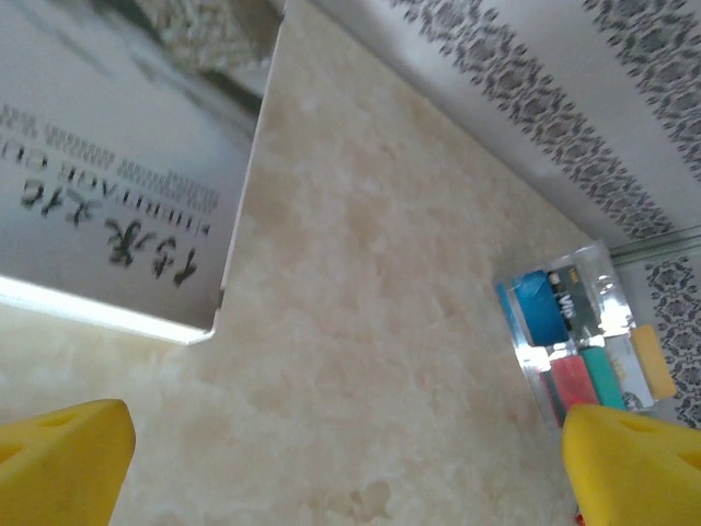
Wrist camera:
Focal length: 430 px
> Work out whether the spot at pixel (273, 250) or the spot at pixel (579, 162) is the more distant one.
the spot at pixel (579, 162)
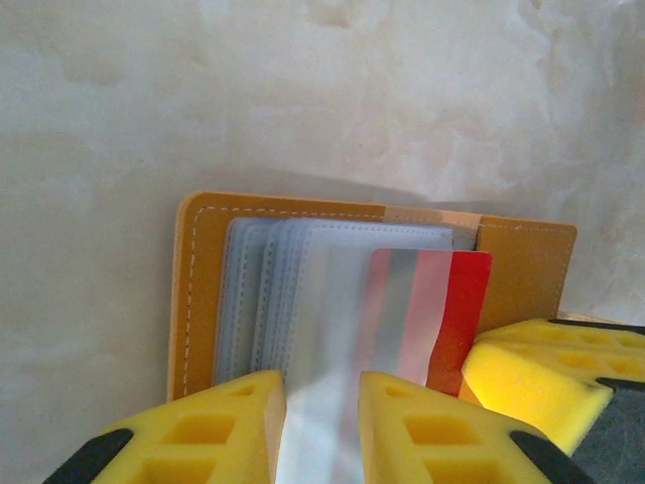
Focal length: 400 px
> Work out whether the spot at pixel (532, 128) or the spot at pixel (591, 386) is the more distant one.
the spot at pixel (532, 128)
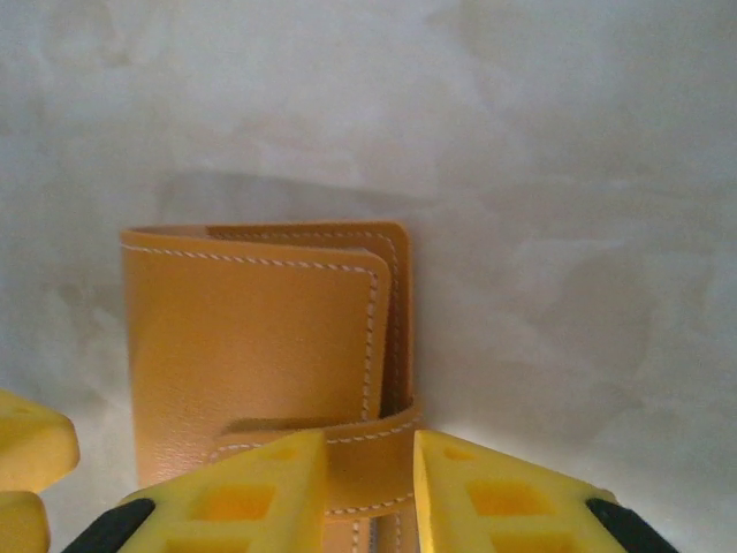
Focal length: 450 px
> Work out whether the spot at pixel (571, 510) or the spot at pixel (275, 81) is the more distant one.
the spot at pixel (275, 81)
